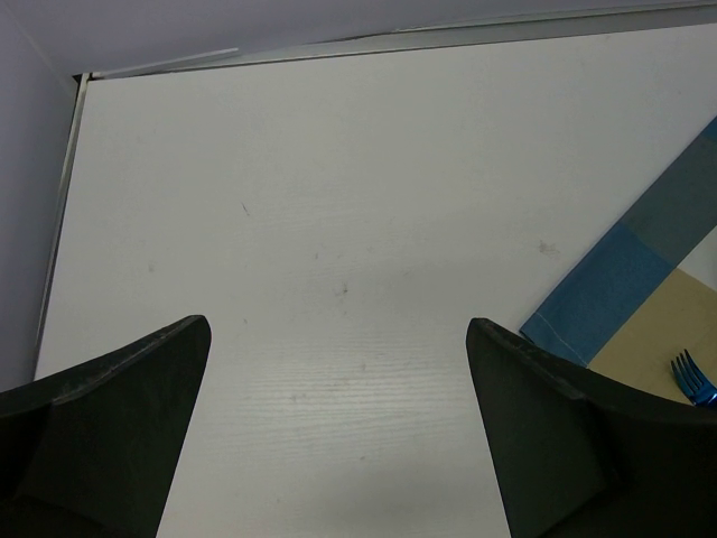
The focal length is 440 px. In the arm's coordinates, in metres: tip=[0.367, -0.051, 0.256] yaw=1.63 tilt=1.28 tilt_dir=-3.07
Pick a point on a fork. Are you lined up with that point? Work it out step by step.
Fork: pixel (696, 386)
Going straight down, the gripper lands at: (359, 405)
Gap right in the image ≈ 0.276 m
Gap up in the image ≈ 0.014 m
Image right, in the arm's axes = (cos(yaw), sin(yaw)) = (cos(1.63), sin(1.63)) = (-0.059, 0.998)
Image up, in the arm's axes = (-sin(yaw), cos(yaw)) = (-0.998, -0.059)
Move = gap right × image right + gap up × image up = 0.276 × (-0.059, 0.998) + 0.014 × (-0.998, -0.059) = (-0.030, 0.275) m
Goal = tip + move = (0.367, -0.051) + (-0.030, 0.275) = (0.337, 0.224) m
Length of the move = √((-0.030)² + 0.275²) = 0.277 m
Lined up (within 0.02 m)? 0.277 ≥ 0.02, so no
